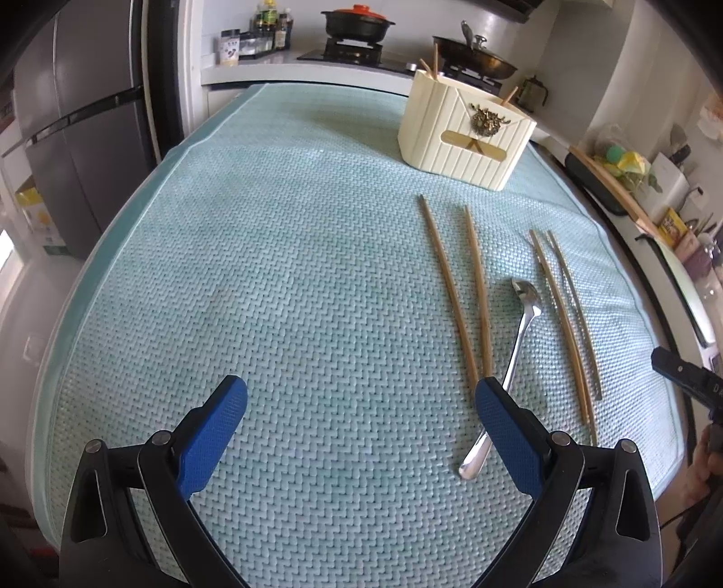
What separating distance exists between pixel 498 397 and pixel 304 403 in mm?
109

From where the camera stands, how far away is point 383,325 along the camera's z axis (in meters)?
0.196

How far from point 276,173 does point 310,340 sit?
0.210m

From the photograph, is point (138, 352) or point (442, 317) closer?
point (138, 352)

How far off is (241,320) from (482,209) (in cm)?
30.3

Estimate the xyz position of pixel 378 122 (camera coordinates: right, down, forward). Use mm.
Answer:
(35, -320, 433)

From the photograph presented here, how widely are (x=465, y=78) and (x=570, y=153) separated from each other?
0.446 meters

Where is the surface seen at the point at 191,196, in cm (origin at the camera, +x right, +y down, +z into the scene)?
(-17.8, -10.9, 24.5)

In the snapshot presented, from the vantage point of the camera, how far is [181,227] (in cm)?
21.7

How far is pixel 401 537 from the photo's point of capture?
114 millimetres

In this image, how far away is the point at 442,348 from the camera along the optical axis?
0.630 feet

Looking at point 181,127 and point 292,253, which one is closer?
point 292,253

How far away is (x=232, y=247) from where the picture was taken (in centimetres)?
21.1

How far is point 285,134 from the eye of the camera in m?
0.348

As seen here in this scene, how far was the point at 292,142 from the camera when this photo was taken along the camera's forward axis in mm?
333

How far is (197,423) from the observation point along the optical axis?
7.3cm

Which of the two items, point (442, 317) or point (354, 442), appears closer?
point (354, 442)

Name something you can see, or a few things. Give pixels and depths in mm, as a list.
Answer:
- teal woven mat [271,294]: 195 mm
- shiny steel spoon [520,335]: 204 mm
